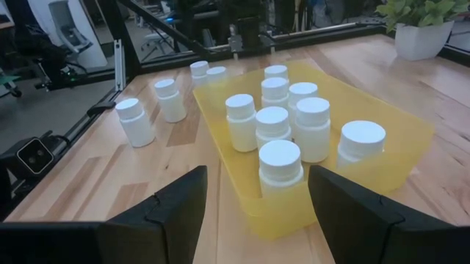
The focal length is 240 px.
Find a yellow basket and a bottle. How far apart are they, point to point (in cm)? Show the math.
Yellow basket: pixel (280, 213), depth ≈ 19.5 cm
Bottle: pixel (312, 116), depth ≈ 25.4 cm
Difference across the image ≈ 9.4 cm
Depth difference = 25.4 - 19.5 = 5.9 cm
Distance = sqrt(difference across the image^2 + depth difference^2) = sqrt(9.4^2 + 5.9^2) = 11.1 cm
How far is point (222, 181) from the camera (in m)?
0.29
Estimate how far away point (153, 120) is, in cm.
45.8
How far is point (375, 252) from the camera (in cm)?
6.2
